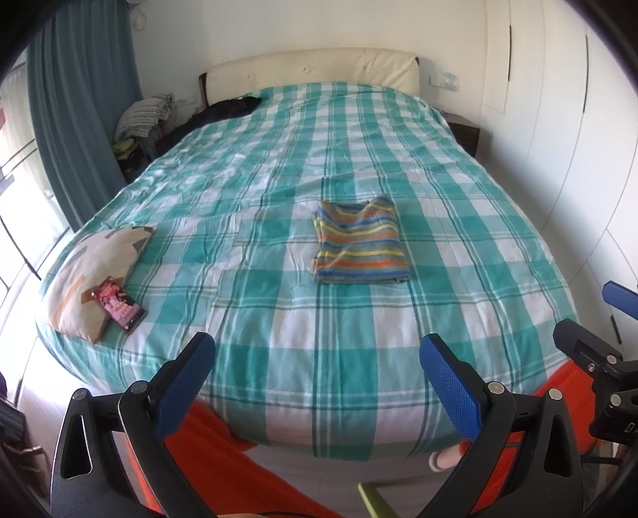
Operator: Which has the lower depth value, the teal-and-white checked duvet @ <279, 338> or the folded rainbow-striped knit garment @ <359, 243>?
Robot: the teal-and-white checked duvet
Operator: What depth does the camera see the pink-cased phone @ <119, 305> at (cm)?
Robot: 42.1 centimetres
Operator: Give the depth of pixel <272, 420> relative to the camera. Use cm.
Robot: 31.6 centimetres
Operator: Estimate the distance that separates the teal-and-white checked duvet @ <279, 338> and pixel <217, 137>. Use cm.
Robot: 139.2 centimetres
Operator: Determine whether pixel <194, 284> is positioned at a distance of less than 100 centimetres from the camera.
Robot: yes
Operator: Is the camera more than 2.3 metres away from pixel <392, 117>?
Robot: no
